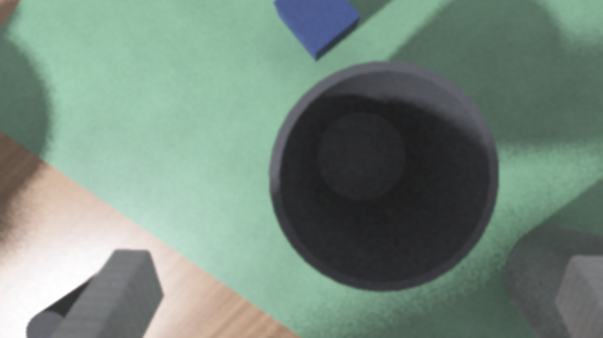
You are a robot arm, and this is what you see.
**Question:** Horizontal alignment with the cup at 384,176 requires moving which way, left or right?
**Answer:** Going by the photo, right.

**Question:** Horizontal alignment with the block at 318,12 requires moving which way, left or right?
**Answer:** Going by the photo, left.

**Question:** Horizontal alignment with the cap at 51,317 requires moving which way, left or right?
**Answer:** Going by the photo, left.

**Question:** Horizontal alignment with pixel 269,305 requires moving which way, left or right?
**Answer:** Going by the photo, left.

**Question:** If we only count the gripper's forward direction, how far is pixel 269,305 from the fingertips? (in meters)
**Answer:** Roughly 0.057 m ahead of the tips.

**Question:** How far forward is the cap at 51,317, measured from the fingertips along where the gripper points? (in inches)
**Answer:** About 1.2 in along the axis.

